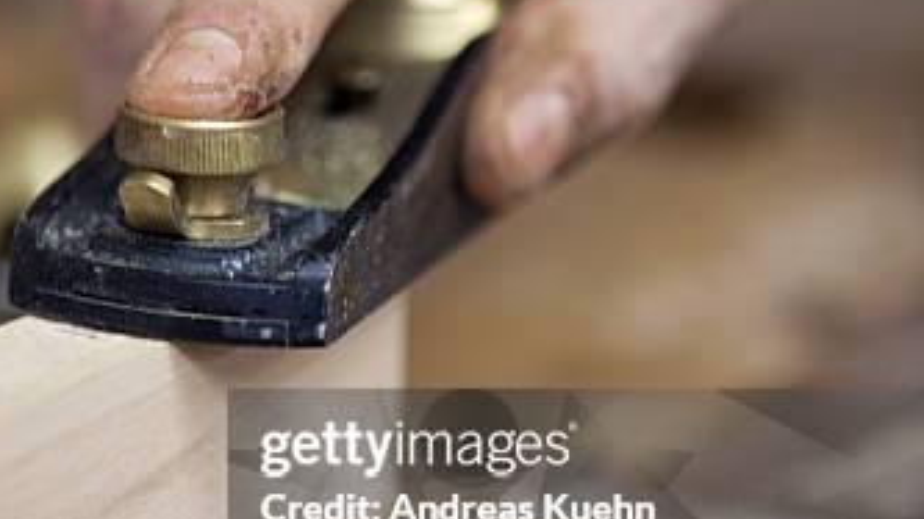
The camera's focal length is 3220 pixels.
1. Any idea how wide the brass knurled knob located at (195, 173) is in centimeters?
2.2 cm
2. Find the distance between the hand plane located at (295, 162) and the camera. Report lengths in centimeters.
52.2 cm
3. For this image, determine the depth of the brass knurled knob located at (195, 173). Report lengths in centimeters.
47.8 cm
